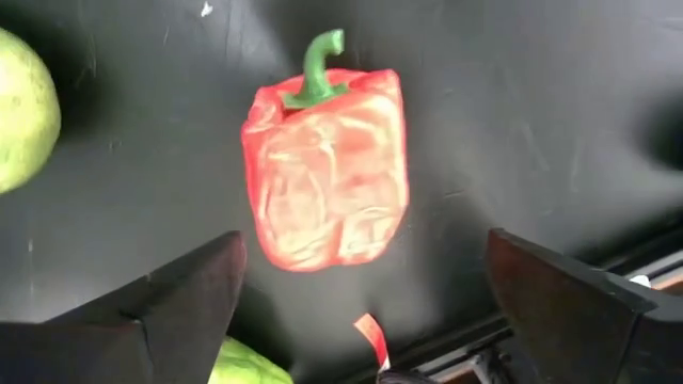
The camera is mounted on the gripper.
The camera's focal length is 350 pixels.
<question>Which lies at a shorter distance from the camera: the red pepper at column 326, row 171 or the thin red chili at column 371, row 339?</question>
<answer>red pepper</answer>
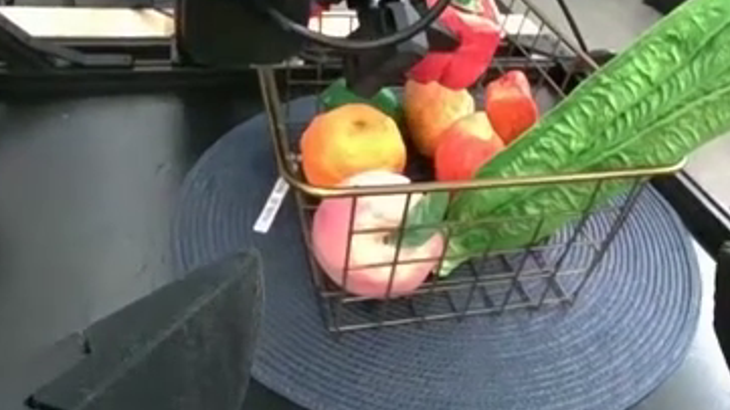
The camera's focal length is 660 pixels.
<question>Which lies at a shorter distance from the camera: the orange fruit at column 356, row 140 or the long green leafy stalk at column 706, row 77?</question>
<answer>long green leafy stalk</answer>
